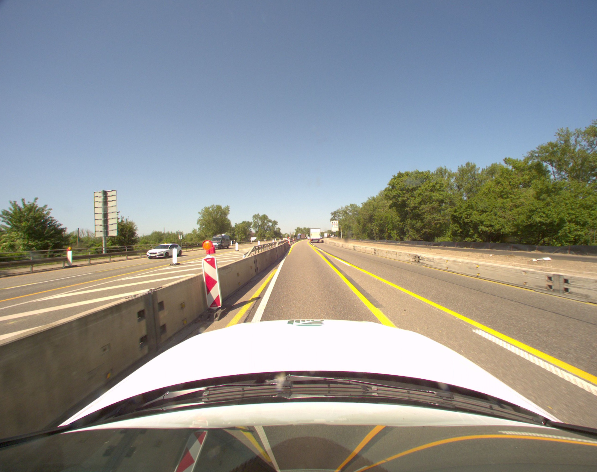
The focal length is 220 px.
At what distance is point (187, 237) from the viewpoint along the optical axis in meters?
61.0

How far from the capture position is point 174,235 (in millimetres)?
41089

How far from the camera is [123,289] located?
8882 millimetres

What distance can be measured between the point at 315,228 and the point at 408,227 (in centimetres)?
2218

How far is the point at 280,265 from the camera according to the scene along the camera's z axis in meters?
12.0

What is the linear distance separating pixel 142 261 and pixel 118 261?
226 cm

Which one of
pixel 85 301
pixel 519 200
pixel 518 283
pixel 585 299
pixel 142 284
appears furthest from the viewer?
pixel 519 200

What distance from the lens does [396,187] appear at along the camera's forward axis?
31903 mm

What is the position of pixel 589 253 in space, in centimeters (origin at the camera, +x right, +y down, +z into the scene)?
(1529, 97, 1190)

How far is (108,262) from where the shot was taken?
20.7 m

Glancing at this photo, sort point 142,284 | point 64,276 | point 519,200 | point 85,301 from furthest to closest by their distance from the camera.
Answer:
point 519,200, point 64,276, point 142,284, point 85,301

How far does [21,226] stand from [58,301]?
21611 millimetres

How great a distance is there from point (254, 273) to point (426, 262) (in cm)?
789

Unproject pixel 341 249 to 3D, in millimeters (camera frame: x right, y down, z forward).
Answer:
(4626, 1700, 26479)

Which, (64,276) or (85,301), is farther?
(64,276)

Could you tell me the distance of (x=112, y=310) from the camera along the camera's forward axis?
2.55 m

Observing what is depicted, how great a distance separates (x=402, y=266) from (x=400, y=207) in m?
27.5

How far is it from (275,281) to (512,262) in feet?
37.1

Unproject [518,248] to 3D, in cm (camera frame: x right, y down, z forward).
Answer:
(1528, 97, 1581)

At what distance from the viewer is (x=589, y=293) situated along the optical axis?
15.6 feet

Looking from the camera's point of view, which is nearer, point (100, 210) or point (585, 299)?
point (585, 299)

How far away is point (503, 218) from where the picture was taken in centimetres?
1874
